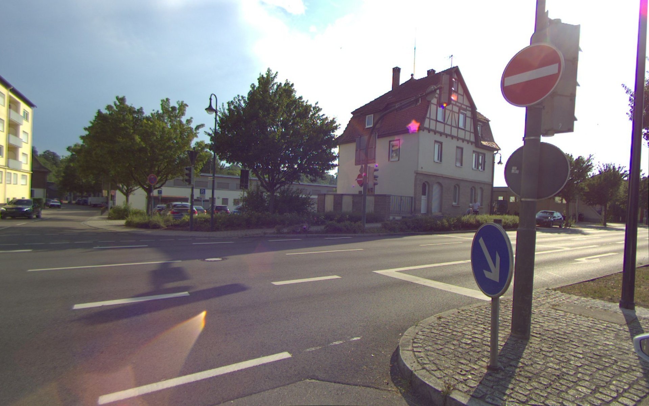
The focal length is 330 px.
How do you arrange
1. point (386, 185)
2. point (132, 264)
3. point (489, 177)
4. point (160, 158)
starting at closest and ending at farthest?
point (132, 264), point (160, 158), point (386, 185), point (489, 177)

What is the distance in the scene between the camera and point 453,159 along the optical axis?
26920 mm

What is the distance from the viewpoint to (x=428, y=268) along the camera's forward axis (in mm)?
7858

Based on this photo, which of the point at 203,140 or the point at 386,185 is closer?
the point at 203,140

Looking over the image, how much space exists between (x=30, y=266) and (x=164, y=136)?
549 inches

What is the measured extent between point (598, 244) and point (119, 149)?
79.8 feet

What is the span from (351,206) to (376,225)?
6071 millimetres

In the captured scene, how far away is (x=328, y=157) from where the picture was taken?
21252 mm

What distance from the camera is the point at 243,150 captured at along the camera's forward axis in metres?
20.1

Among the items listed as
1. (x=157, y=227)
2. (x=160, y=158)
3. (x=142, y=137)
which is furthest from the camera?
(x=160, y=158)

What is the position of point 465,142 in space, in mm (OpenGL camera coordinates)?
(11638, 5026, -27895)

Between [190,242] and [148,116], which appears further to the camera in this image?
[148,116]

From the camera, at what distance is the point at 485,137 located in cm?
2997

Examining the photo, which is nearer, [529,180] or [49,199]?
[529,180]

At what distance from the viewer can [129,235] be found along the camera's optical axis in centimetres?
1337

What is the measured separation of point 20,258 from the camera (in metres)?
8.06

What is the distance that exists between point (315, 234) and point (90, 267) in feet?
31.1

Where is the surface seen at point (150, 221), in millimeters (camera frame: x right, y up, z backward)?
(-10164, -909, -19191)

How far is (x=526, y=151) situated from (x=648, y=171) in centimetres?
7209

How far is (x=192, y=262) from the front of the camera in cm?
824

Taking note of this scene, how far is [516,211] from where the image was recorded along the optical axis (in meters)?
3.52

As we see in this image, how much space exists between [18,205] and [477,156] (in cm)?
3834

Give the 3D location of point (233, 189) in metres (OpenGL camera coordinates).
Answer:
(-13.48, 2.13, -47.75)
